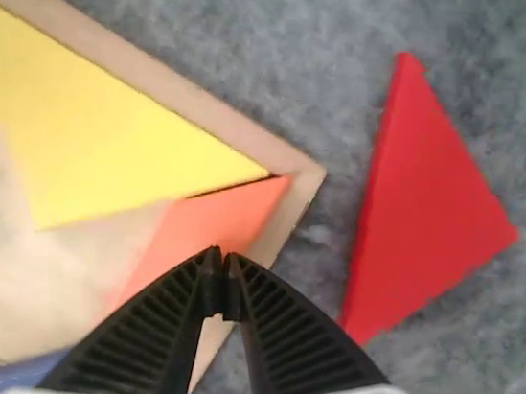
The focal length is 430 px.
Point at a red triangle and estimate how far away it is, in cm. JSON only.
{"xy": [433, 222], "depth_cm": 13.5}
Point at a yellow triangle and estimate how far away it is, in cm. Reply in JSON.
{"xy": [99, 150], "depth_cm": 12.4}
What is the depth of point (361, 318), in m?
0.139
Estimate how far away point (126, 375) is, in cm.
8.2
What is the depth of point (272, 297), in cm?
10.5
